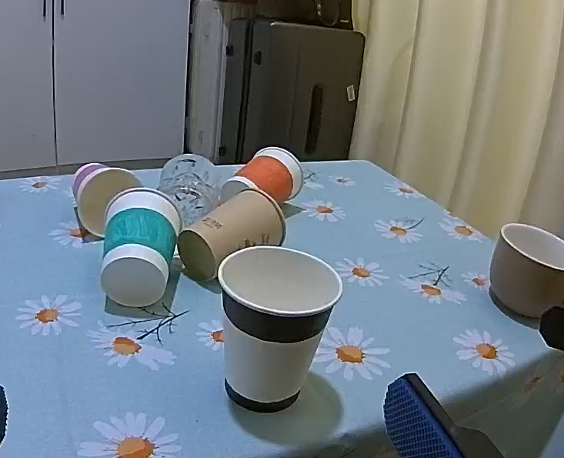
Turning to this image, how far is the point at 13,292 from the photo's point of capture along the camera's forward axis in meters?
0.369

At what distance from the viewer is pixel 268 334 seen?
0.866 feet

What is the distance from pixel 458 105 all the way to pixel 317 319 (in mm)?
1097

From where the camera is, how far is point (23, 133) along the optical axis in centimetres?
153.8

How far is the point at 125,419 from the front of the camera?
274 millimetres

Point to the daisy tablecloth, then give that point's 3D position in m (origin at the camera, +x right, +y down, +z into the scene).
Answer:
[43,350], at (-0.174, 0.090, 0.312)

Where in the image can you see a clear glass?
(189, 185)

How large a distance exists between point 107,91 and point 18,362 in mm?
1526

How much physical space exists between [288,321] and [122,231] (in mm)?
187

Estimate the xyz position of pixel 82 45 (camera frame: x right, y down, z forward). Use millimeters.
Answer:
(-687, -667, 1504)

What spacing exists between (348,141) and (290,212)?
100.9 centimetres

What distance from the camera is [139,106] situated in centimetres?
170.7

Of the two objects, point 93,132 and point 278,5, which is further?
point 93,132

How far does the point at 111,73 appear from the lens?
1601 millimetres

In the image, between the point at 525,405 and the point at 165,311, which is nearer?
the point at 165,311

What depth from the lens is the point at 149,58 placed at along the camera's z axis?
164.2 cm

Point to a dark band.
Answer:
(278, 331)

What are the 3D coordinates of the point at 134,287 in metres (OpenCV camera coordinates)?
(-0.119, 0.047, 0.369)

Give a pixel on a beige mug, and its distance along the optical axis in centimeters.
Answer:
(535, 269), 41.6 centimeters

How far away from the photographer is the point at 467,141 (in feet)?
3.841

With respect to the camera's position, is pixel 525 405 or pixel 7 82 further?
pixel 7 82
